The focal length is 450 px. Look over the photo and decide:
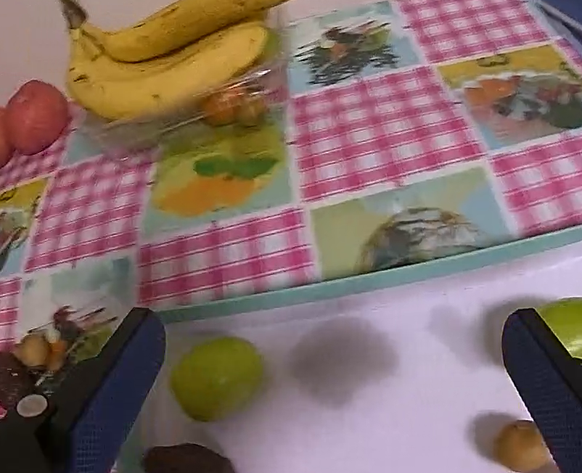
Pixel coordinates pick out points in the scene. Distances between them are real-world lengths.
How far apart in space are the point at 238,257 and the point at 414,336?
0.120 m

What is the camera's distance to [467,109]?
296 millimetres

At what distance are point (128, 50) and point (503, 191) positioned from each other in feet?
1.010

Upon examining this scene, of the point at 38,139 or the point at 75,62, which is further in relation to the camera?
the point at 38,139

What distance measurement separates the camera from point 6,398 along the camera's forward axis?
0.817 ft

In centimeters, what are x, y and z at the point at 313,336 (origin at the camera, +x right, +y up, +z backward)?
(1.2, -5.6, -24.3)

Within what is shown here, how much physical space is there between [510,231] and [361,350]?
0.111 m

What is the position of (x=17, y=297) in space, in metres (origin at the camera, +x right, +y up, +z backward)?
(-0.231, -0.056, -0.324)

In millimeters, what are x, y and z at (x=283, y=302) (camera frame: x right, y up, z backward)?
(-4, -35, -238)

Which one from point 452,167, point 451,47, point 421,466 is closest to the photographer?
point 421,466

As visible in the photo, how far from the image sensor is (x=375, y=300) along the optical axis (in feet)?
0.781

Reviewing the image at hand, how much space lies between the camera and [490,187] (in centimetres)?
25.5

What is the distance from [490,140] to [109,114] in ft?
0.933

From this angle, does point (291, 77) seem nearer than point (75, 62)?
No

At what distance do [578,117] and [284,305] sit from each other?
0.782ft

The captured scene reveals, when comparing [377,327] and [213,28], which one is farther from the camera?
[213,28]

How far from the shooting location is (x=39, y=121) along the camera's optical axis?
0.408 metres

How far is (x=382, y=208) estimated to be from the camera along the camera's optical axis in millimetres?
270

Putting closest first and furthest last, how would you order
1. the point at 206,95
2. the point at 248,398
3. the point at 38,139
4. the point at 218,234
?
the point at 248,398, the point at 218,234, the point at 206,95, the point at 38,139

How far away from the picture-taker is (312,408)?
0.729ft

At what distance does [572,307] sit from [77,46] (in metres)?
0.398

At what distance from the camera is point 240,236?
290mm

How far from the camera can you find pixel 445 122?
0.292 meters
